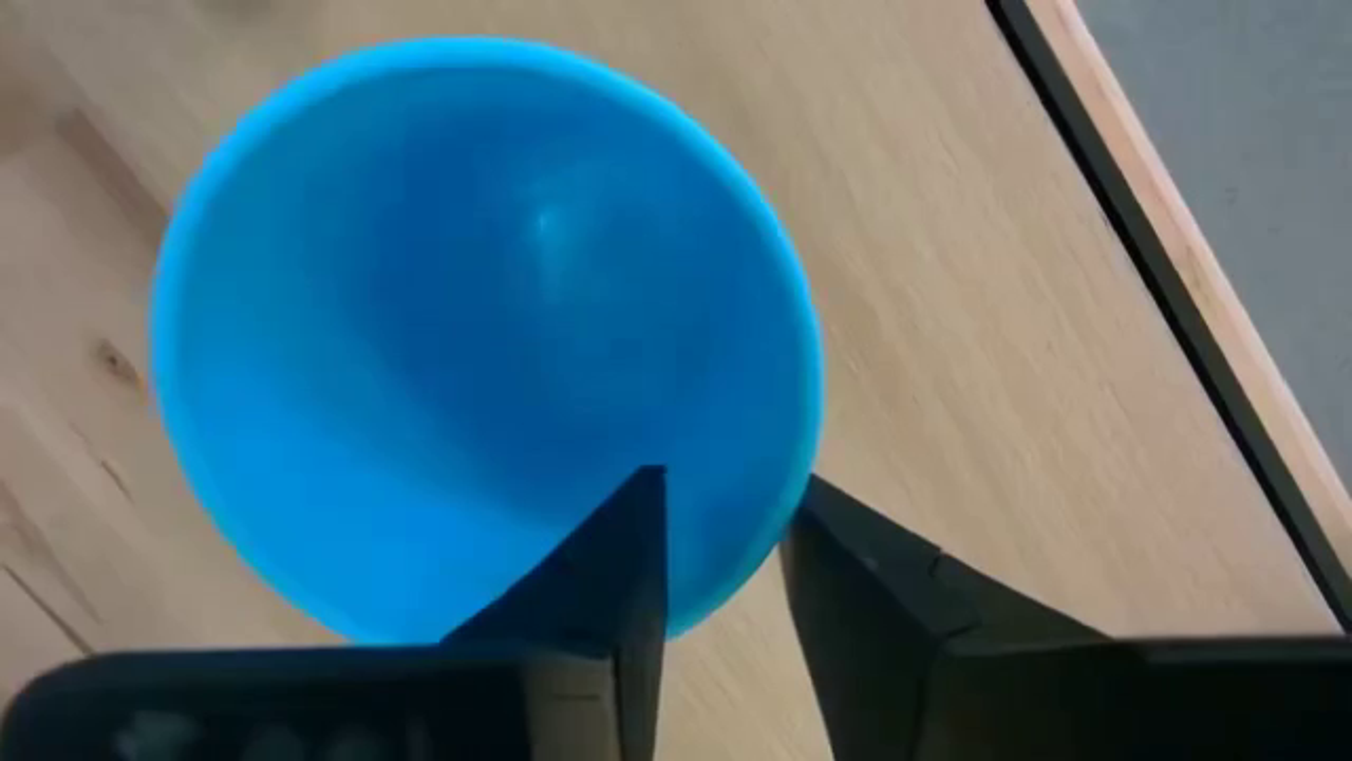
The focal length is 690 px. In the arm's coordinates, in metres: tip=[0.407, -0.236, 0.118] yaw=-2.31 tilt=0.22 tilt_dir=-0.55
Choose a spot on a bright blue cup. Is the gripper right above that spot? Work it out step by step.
Bright blue cup: at (480, 309)
Where the gripper would land: (739, 498)
Gap right in the image ≈ -0.049 m
Gap up in the image ≈ 0.028 m
Image right, in the arm's axes = (cos(yaw), sin(yaw)) = (cos(-2.31), sin(-2.31)) = (-0.674, -0.739)
Image up, in the arm's axes = (-sin(yaw), cos(yaw)) = (0.739, -0.674)
Move = gap right × image right + gap up × image up = -0.049 × (-0.674, -0.739) + 0.028 × (0.739, -0.674) = (0.054, 0.017) m
New position = tip + move = (0.407, -0.236) + (0.054, 0.017) = (0.461, -0.219) m
Distance to move = √(0.054² + 0.017²) = 0.057 m
Lined up (within 0.02 m)? 0.057 ≥ 0.02, so no
